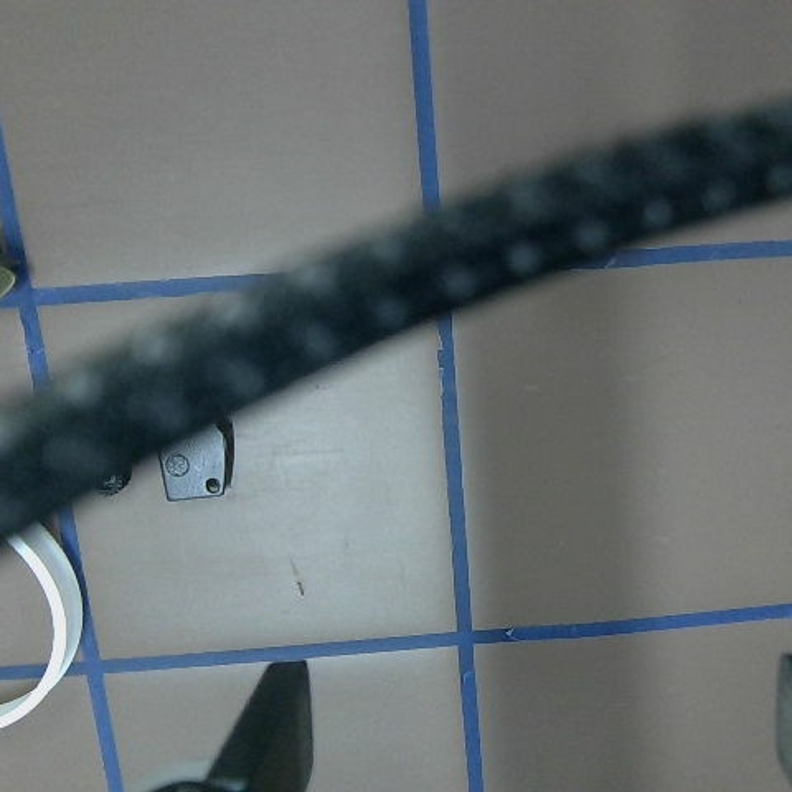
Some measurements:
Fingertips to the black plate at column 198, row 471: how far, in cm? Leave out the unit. 35.2
